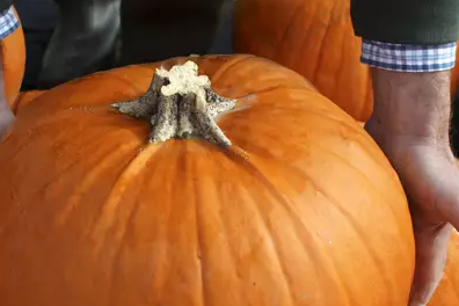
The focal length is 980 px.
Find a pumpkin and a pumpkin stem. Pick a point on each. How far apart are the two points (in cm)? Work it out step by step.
Pumpkin: at (192, 257), depth ≈ 66.1 cm
Pumpkin stem: at (180, 106), depth ≈ 69.6 cm
Gap in the image plane ≈ 10.5 cm
Depth gap = 69.6 - 66.1 = 3.5 cm
Total distance = sqrt(gap in the image plane^2 + depth gap^2) = sqrt(10.5^2 + 3.5^2) = 11.1 cm
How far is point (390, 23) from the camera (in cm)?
80.4
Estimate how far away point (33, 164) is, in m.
0.708
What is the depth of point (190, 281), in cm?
66.0
